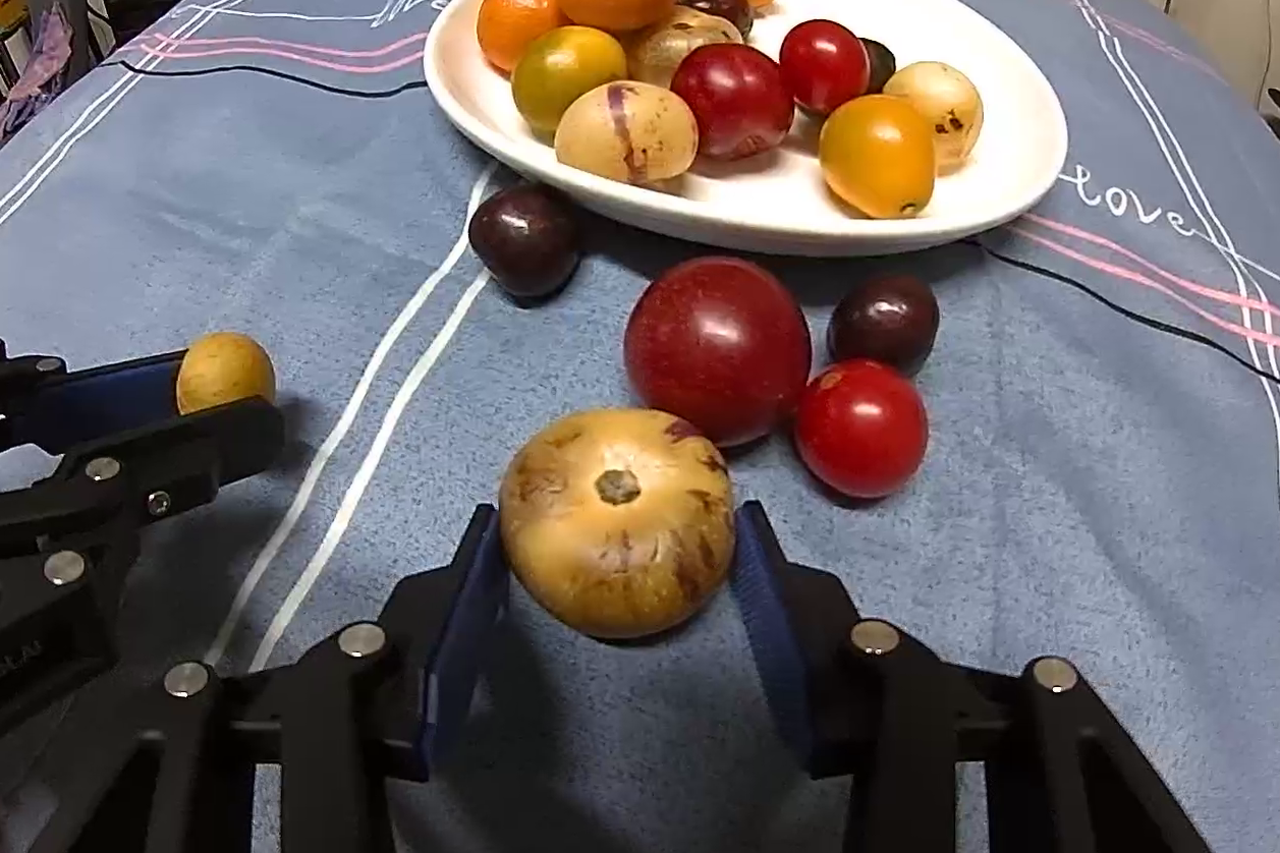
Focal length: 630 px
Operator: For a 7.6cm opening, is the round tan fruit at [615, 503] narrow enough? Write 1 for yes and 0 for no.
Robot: 1
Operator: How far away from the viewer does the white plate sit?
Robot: 25cm
